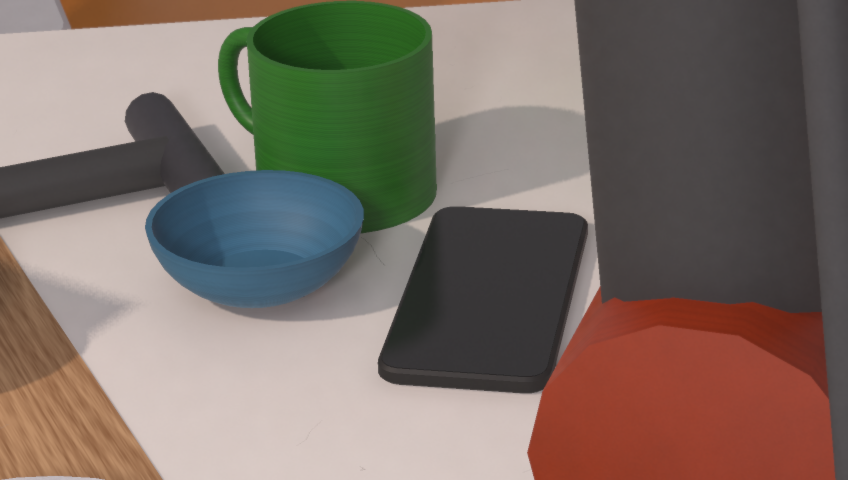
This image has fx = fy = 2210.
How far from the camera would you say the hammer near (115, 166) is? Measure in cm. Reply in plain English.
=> I'd say 107.6 cm.
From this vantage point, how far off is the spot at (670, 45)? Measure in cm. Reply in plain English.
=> I'd say 57.5 cm.
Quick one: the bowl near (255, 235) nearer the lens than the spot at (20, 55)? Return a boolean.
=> True
